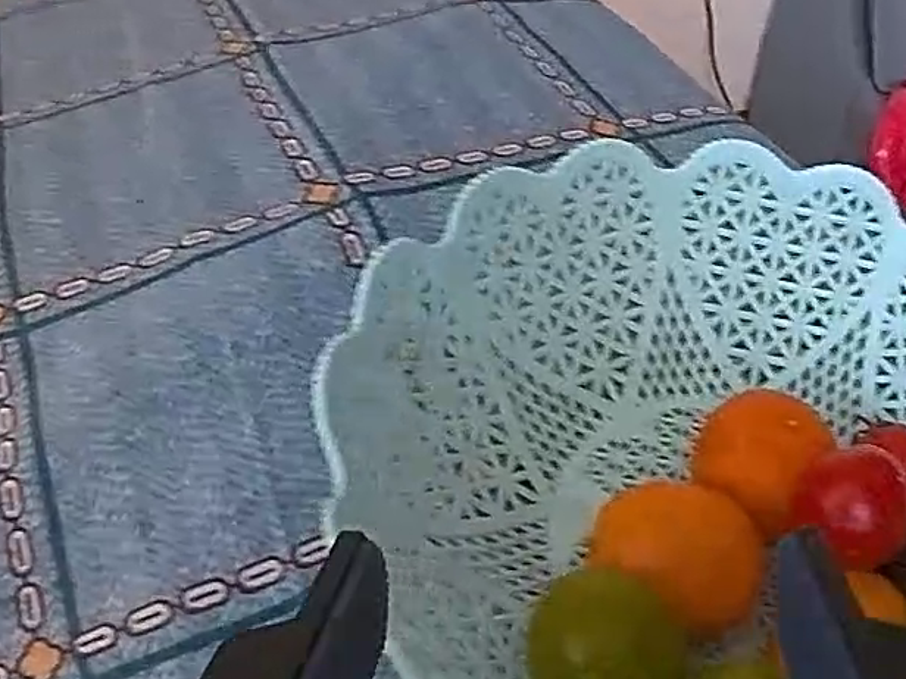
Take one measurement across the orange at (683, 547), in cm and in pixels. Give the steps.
True size ≈ 4.1 cm
Edges: (612, 498), (756, 599)
Size in pixels = √((756 − 612)² + (599 − 498)²) = 176 px
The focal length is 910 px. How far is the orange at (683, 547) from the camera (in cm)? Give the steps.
Distance from the camera = focal length × true size ÷ size in pixels = 910 × 4.1 ÷ 176 = 21.2 cm
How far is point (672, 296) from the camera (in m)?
0.278
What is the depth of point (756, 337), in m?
0.282
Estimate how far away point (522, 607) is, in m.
0.201
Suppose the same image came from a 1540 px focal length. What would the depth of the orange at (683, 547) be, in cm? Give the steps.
Distance from the camera = focal length × true size ÷ size in pixels = 1540 × 4.1 ÷ 176 = 35.9 cm
